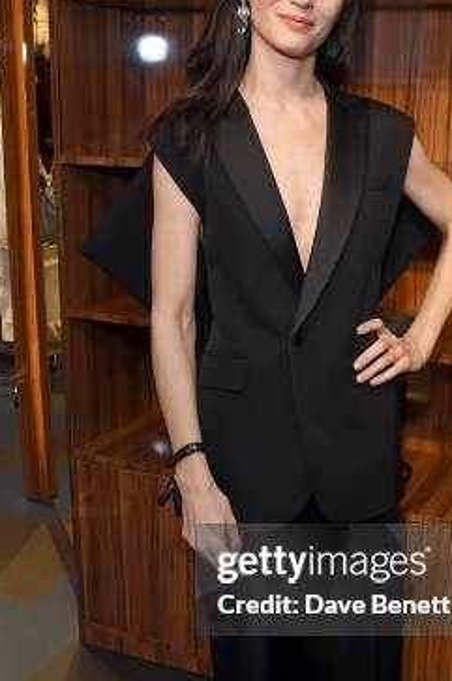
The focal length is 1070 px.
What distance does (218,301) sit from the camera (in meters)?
1.94

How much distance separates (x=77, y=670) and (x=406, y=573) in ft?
3.43

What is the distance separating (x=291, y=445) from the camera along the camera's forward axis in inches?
76.6

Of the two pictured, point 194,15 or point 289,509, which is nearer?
point 289,509

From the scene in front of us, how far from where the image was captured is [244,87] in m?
1.97

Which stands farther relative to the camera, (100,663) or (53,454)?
(53,454)

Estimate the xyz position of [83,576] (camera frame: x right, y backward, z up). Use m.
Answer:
(-0.39, -2.96, -0.65)

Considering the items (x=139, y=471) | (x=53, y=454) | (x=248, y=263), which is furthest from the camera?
(x=53, y=454)

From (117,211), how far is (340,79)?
0.50 metres

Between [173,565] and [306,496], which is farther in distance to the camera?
[173,565]

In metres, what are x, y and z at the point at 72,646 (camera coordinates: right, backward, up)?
(-0.43, -3.01, -0.86)

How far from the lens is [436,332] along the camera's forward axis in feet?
6.79

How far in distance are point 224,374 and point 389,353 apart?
0.31 m

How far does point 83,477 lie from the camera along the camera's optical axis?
286 cm

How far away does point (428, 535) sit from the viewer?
2.47 m

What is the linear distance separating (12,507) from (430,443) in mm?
1743

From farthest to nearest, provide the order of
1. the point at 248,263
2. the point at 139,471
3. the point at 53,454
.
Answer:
1. the point at 53,454
2. the point at 139,471
3. the point at 248,263

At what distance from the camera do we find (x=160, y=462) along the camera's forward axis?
2.79 meters

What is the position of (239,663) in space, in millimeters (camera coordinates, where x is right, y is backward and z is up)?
(25, -2040, -620)

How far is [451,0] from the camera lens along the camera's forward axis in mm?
2578

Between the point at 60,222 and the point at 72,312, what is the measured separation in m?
0.24

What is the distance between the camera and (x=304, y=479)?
1951 mm

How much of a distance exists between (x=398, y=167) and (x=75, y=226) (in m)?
1.04
